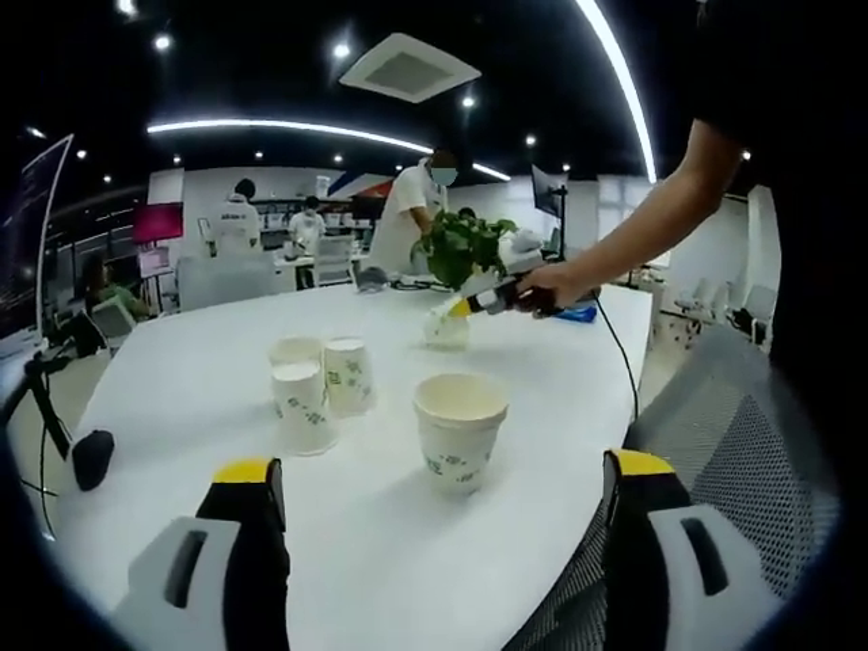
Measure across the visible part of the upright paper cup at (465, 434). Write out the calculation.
True size ~ 5.8 cm
Endpoints: (419, 434), (497, 434)
Size in pixels = 497 - 419 = 78 px
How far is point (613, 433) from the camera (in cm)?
29.1
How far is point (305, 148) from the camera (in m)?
4.122
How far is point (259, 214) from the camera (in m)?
4.052
